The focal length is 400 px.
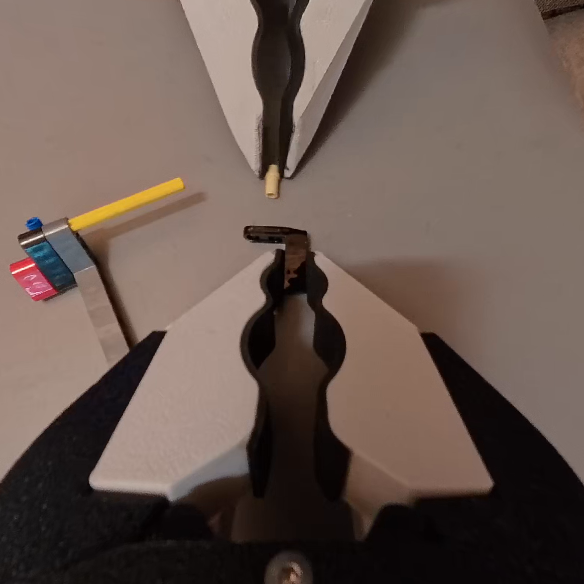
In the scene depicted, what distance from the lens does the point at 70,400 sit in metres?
0.14

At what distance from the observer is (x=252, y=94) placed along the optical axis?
137mm

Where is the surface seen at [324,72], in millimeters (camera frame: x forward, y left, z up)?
(138, -11, 74)

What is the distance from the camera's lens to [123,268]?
151mm

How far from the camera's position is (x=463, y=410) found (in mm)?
77

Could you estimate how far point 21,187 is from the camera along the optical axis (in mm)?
157

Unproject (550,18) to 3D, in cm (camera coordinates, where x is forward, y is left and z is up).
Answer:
(34.1, -21.4, 22.7)

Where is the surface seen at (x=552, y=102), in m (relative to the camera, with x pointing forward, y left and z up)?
(0.178, -0.114, 0.083)

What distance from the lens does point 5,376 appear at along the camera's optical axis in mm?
139

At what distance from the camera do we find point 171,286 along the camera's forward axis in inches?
5.89

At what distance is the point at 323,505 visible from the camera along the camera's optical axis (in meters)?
0.13

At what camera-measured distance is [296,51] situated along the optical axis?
141 mm

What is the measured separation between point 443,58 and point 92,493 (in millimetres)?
206
